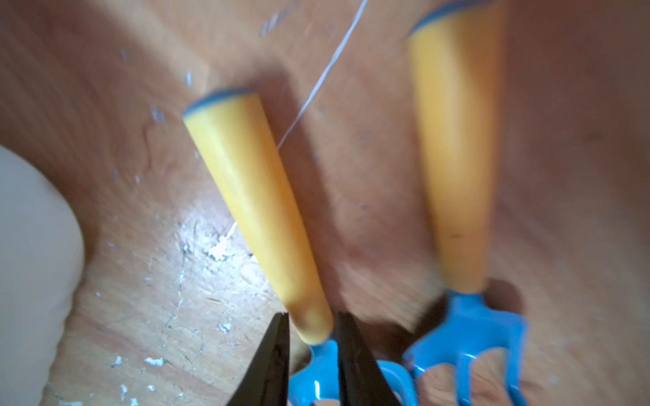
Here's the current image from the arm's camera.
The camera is 100 mm above the tabletop.
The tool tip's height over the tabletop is 25 mm.
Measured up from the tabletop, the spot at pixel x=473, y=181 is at 22 mm.
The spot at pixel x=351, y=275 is 0 mm above the tabletop.
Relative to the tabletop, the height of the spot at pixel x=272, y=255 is 21 mm.
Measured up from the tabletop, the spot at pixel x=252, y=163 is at 22 mm.
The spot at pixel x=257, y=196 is 23 mm above the tabletop.
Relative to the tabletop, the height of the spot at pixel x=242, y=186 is 23 mm.
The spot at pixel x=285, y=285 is 20 mm above the tabletop.
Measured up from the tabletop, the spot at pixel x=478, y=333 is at 15 mm.
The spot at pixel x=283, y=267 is 21 mm above the tabletop.
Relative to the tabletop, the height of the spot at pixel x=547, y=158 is 0 mm.
